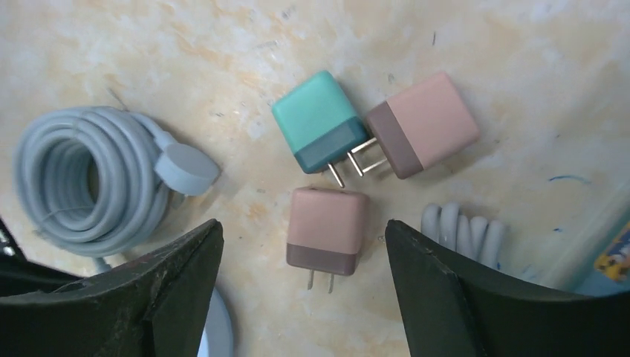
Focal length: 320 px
From the fingertips, how far forward (along the gripper axis) is the pink USB plug at x=329, y=211? Measure in metres. Digits only.
0.021
Looking at this frame, should the TCP go left to align with the pink USB plug at x=329, y=211?
no
The teal charger at x=316, y=115: how far in front of the fingers, along the direction the hand points? Measure in metres. Digits only.
0.060
